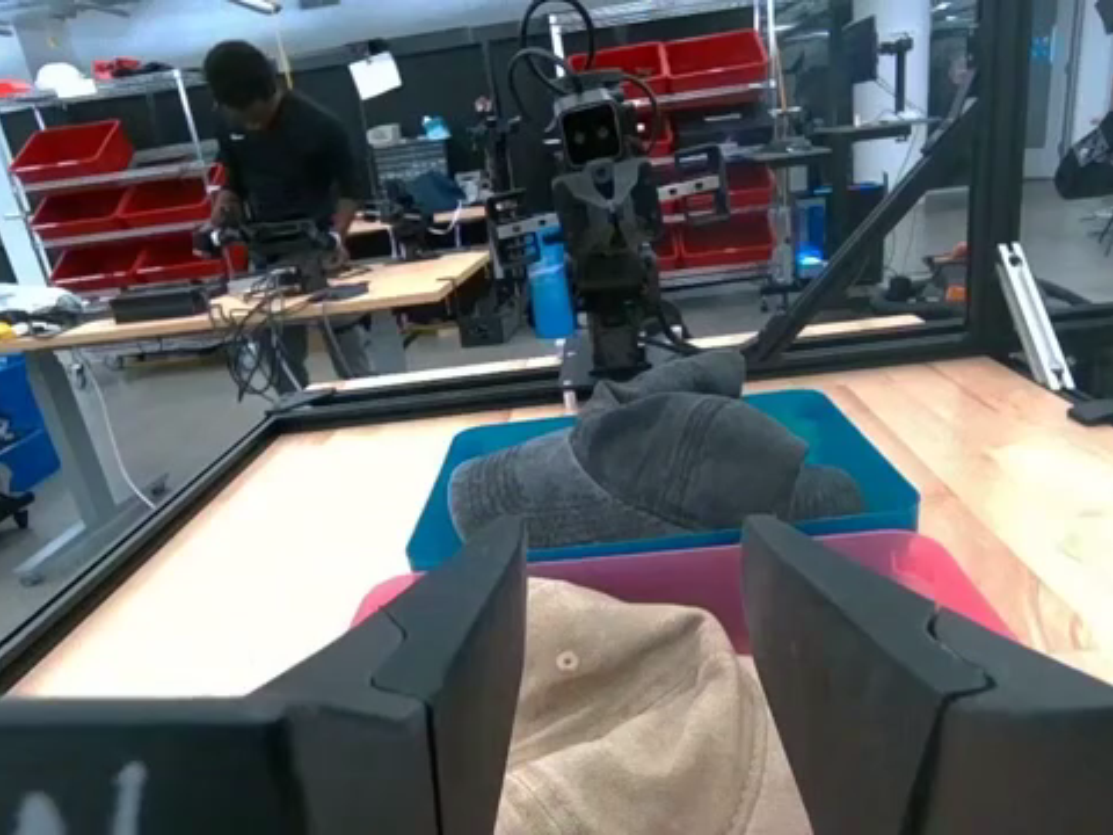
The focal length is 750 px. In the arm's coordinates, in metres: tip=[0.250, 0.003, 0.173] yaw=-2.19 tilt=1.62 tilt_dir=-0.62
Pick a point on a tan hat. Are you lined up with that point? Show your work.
Tan hat: pixel (648, 754)
Spot straight below the gripper: below the image
Error right in the image ≈ 0.001 m
Error up in the image ≈ 0.098 m
Image right, in the arm's axes = (cos(yaw), sin(yaw)) = (cos(-2.19), sin(-2.19)) = (-0.580, -0.814)
Image up, in the arm's axes = (-sin(yaw), cos(yaw)) = (0.814, -0.580)
Move = error right · image right + error up · image up = 0.001 · (-0.580, -0.814) + 0.098 · (0.814, -0.580) = (0.079, -0.058) m
Target = tip + move = (0.250, 0.003) + (0.079, -0.058) = (0.329, -0.055) m
Distance to move = √(0.079² + (-0.058)²) = 0.098 m
Lined up (within 0.02 m)? 0.098 ≥ 0.02, so no
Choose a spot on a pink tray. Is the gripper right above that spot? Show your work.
Pink tray: pixel (689, 578)
Spot straight below the gripper: below the image
Error right in the image ≈ 0.031 m
Error up in the image ≈ 0.215 m
Image right, in the arm's axes = (cos(yaw), sin(yaw)) = (cos(-2.19), sin(-2.19)) = (-0.580, -0.814)
Image up, in the arm's axes = (-sin(yaw), cos(yaw)) = (0.814, -0.580)
Move = error right · image right + error up · image up = 0.031 · (-0.580, -0.814) + 0.215 · (0.814, -0.580) = (0.157, -0.150) m
Target = tip + move = (0.250, 0.003) + (0.157, -0.150) = (0.407, -0.147) m
Distance to move = √(0.157² + (-0.150)²) = 0.217 m
Lined up (within 0.02 m)? 0.217 ≥ 0.02, so no
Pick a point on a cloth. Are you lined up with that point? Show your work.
Cloth: pixel (673, 462)
Spot straight below the gripper: below the image
Error right in the image ≈ 0.033 m
Error up in the image ≈ 0.264 m
Image right, in the arm's axes = (cos(yaw), sin(yaw)) = (cos(-2.19), sin(-2.19)) = (-0.580, -0.814)
Image up, in the arm's axes = (-sin(yaw), cos(yaw)) = (0.814, -0.580)
Move = error right · image right + error up · image up = 0.033 · (-0.580, -0.814) + 0.264 · (0.814, -0.580) = (0.196, -0.180) m
Target = tip + move = (0.250, 0.003) + (0.196, -0.180) = (0.446, -0.177) m
Distance to move = √(0.196² + (-0.180)²) = 0.266 m
Lined up (within 0.02 m)? 0.266 ≥ 0.02, so no
